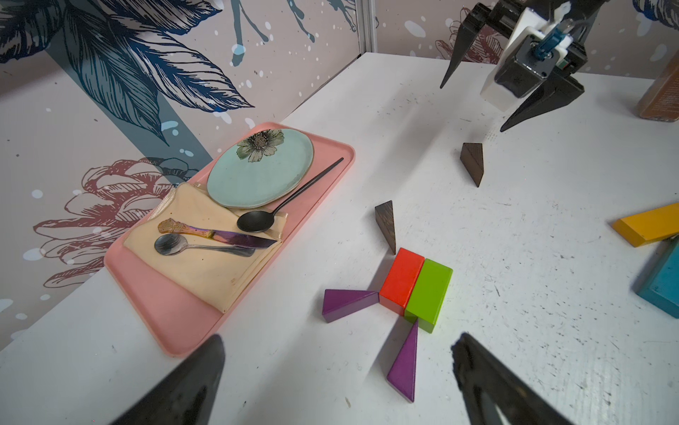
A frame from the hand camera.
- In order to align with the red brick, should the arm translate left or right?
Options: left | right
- right
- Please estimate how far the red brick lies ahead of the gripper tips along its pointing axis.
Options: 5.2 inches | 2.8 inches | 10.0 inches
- 5.2 inches
